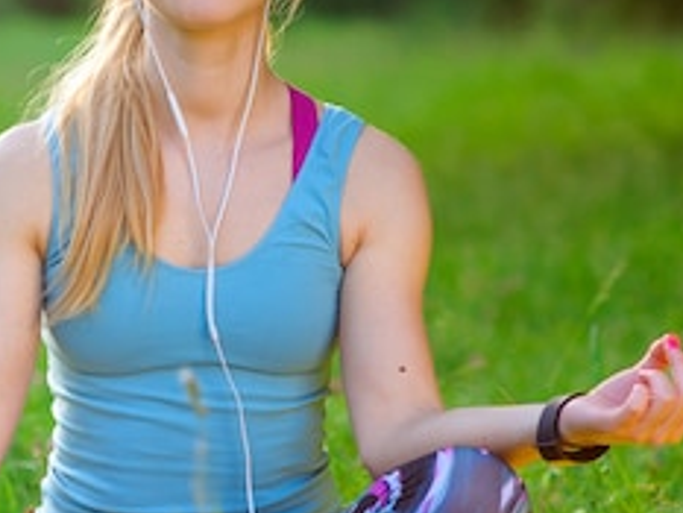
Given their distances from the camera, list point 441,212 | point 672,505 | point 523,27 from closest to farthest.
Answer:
point 672,505 → point 441,212 → point 523,27

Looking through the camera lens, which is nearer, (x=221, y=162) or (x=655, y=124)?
(x=221, y=162)

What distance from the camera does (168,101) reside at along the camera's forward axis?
10.5 ft

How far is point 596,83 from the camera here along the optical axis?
13.2 metres

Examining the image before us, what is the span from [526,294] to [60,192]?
10.1ft

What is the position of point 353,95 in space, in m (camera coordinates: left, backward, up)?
(-0.07, -13.11, 0.95)

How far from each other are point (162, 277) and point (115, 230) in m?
0.09

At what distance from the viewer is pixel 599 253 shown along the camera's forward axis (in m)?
6.61

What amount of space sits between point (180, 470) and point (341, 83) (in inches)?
430

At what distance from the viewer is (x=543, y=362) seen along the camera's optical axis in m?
5.01

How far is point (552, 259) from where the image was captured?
6.58 meters

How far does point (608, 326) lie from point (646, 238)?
4.52ft

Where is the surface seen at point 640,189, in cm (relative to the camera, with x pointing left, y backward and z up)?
(-110, -825, 25)

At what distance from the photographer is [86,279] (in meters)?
3.04

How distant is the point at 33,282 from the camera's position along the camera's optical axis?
3072 millimetres

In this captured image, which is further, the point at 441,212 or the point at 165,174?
the point at 441,212

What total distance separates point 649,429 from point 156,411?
0.76 metres

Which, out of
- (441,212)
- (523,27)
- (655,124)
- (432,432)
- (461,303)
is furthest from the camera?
(523,27)

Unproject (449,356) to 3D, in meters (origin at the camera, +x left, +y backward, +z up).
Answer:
(-0.25, -5.10, -0.23)

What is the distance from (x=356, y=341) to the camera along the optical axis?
3092 millimetres

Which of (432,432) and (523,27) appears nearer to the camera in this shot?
(432,432)

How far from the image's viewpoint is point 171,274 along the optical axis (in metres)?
3.07

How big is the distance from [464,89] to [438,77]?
42.6 inches
